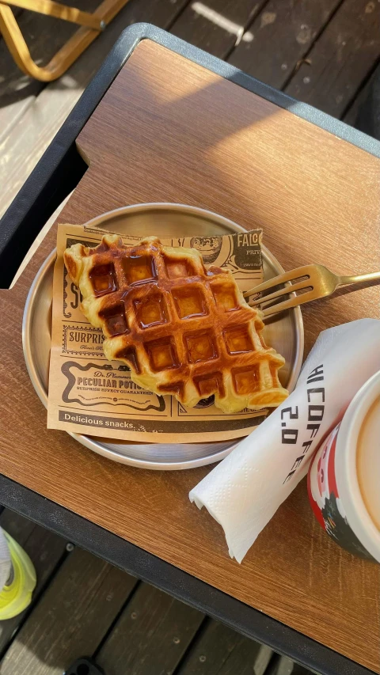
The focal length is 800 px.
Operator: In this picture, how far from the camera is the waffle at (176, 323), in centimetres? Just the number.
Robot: 43.1
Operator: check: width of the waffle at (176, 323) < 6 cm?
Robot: No.
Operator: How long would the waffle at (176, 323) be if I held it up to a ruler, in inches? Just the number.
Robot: 5.5
